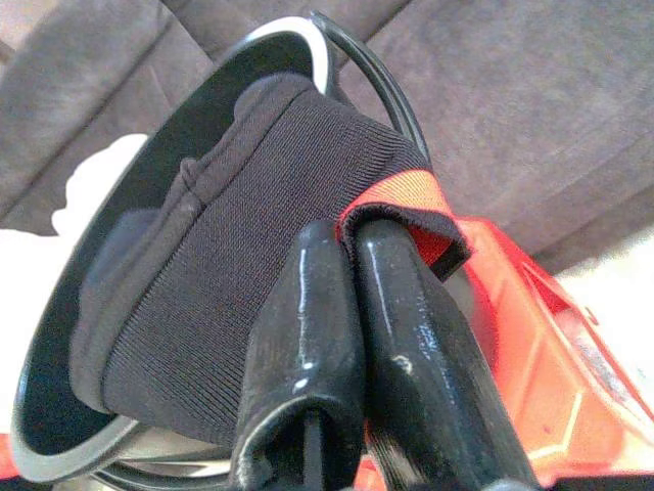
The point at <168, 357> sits 13.2 centimeters from the camera.
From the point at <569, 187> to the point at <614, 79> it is 13.1 centimeters.
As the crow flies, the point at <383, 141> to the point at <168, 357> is 9.5 centimeters.
